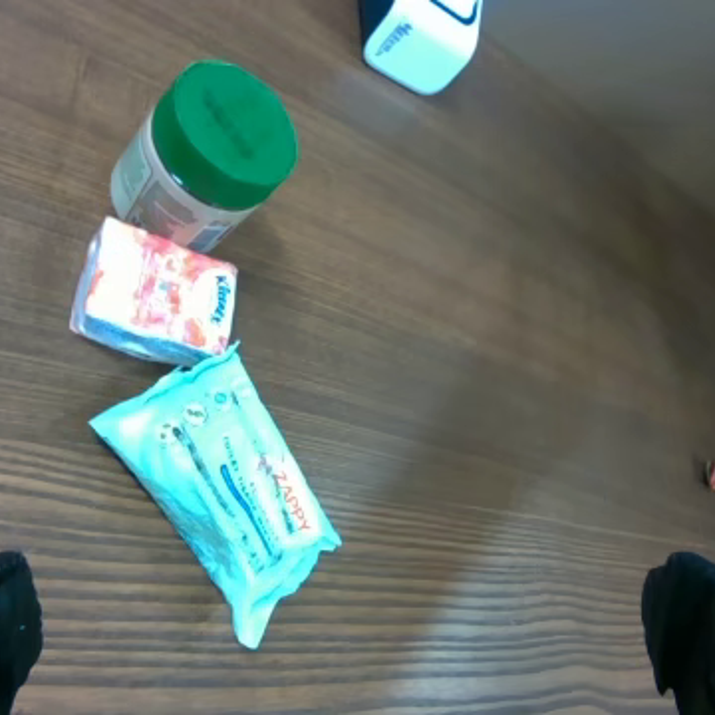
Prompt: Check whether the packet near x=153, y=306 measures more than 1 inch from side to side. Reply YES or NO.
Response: YES

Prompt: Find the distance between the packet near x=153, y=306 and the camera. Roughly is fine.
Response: Estimated at 12 inches.

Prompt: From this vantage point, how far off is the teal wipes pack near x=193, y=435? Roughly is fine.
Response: It's 12 inches away.

